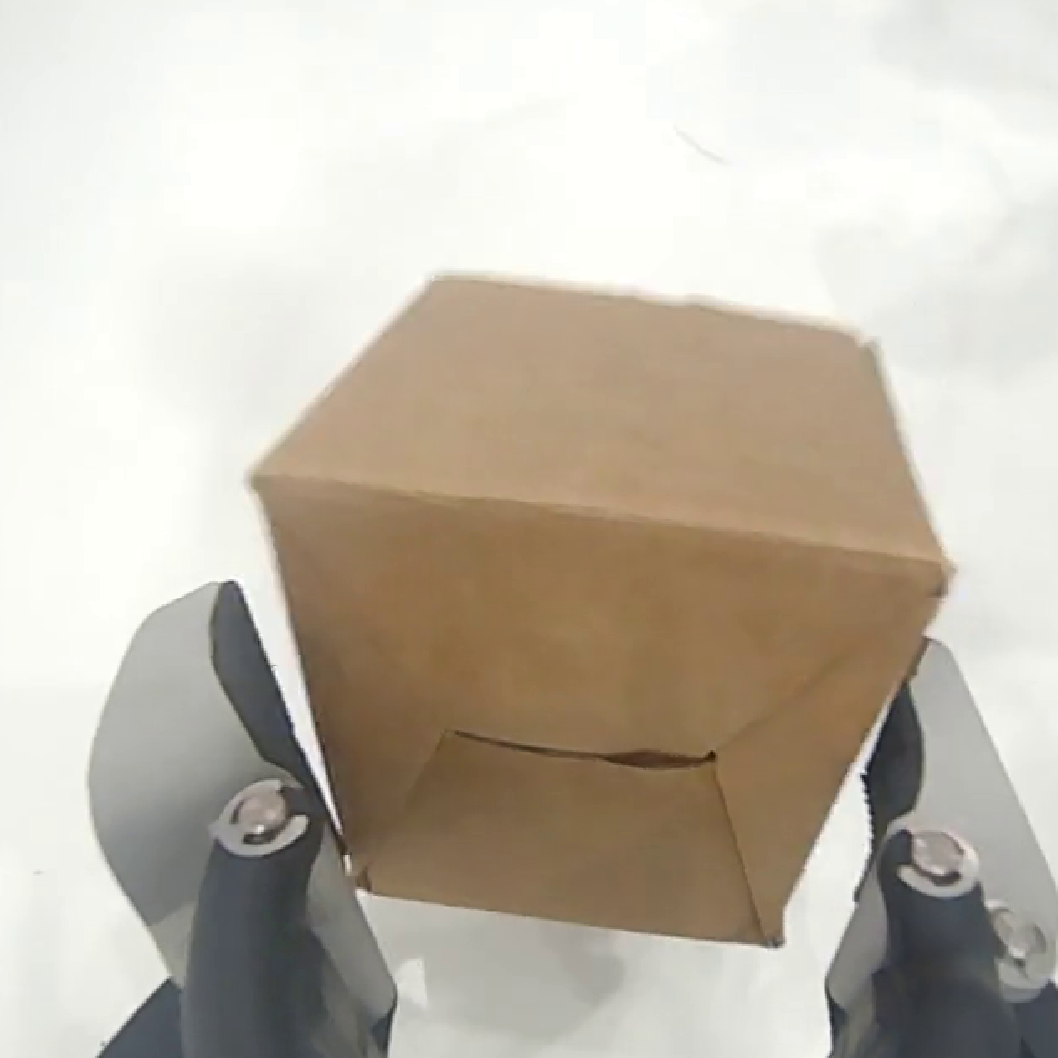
**Find the depth of the carton. (Unit: metres) Leave out the unit.**
0.085

**For a two-finger grasp, how wide is the carton? (Unit: metres) Leave out the unit.**
0.071

